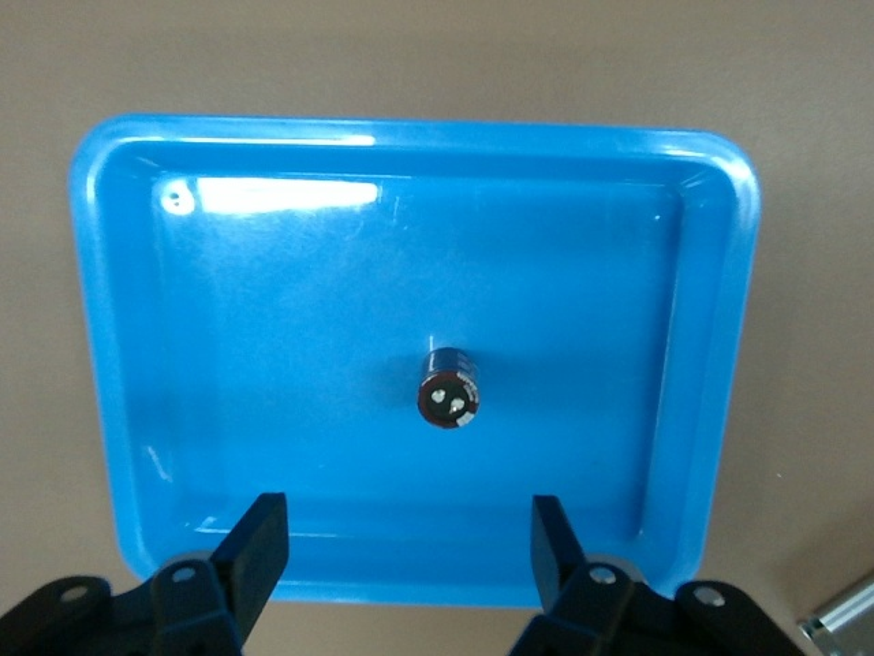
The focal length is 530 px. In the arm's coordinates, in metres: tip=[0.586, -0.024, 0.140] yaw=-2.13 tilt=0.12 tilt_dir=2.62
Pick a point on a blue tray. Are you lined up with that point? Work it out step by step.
Blue tray: at (277, 265)
Going straight down, the gripper lands at: (419, 419)
Gap right in the picture ≈ -0.077 m
Gap up in the picture ≈ 0.074 m
Picture right, in the arm's axes = (cos(yaw), sin(yaw)) = (cos(-2.13), sin(-2.13)) = (-0.531, -0.848)
Picture up, in the arm's axes = (-sin(yaw), cos(yaw)) = (0.848, -0.531)
Move = gap right × picture right + gap up × picture up = -0.077 × (-0.531, -0.848) + 0.074 × (0.848, -0.531) = (0.104, 0.026) m
New position = tip + move = (0.586, -0.024) + (0.104, 0.026) = (0.690, 0.002) m
Distance to move = √(0.104² + 0.026²) = 0.107 m
Lined up (within 0.02 m)? 0.107 ≥ 0.02, so no
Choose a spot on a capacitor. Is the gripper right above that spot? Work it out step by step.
Capacitor: at (447, 390)
Going straight down, the gripper lands at: (419, 419)
Gap right in the picture ≈ 0.013 m
Gap up in the picture ≈ 0.014 m
Picture right, in the arm's axes = (cos(yaw), sin(yaw)) = (cos(-2.13), sin(-2.13)) = (-0.531, -0.848)
Picture up, in the arm's axes = (-sin(yaw), cos(yaw)) = (0.848, -0.531)
Move = gap right × picture right + gap up × picture up = 0.013 × (-0.531, -0.848) + 0.014 × (0.848, -0.531) = (0.005, -0.018) m
New position = tip + move = (0.586, -0.024) + (0.005, -0.018) = (0.591, -0.042) m
Distance to move = √(0.005² + (-0.018)²) = 0.019 m
Lined up (within 0.02 m)? 0.019 < 0.02, so yes
